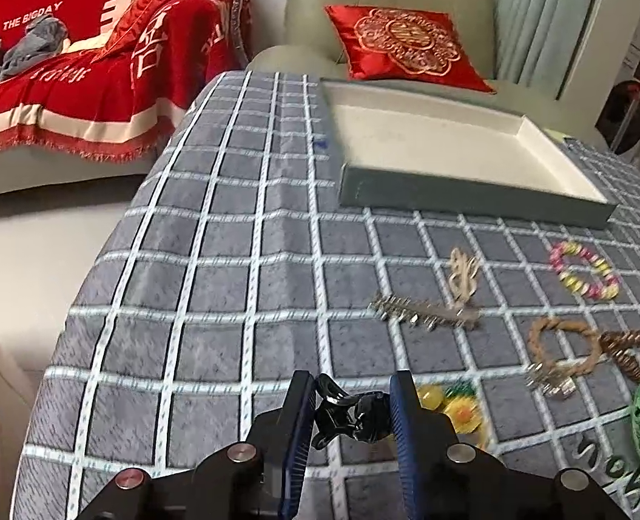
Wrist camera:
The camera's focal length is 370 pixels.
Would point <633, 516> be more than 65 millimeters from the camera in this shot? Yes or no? yes
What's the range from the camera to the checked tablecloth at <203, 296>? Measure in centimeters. approximately 20.2 centimeters
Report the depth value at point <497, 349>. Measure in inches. approximately 7.6 inches
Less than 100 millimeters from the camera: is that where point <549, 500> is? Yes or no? yes
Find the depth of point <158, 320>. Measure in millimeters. approximately 185 millimeters
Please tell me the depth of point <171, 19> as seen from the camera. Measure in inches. approximately 26.8 inches
